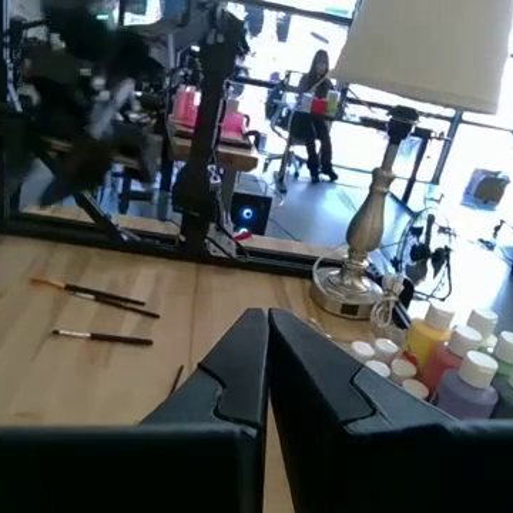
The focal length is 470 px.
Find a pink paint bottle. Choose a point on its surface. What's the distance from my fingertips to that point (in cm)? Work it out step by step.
Where the fingertips would meet: pixel (275, 332), depth ≈ 10.9 cm
Pink paint bottle: pixel (466, 339), depth ≈ 45.5 cm
Ahead = object depth − fingertip depth = 45.5 − 10.9 = 34.6 cm
Right of the fingertips ≈ 22.3 cm
Down from the fingertips ≈ 6.7 cm
Distance = √(ahead² + right² + down²) = √(34.6² + 22.3² + 6.7²) = 41.7 cm
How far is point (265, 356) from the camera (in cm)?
8.1
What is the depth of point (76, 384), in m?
0.530
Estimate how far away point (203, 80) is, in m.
0.752
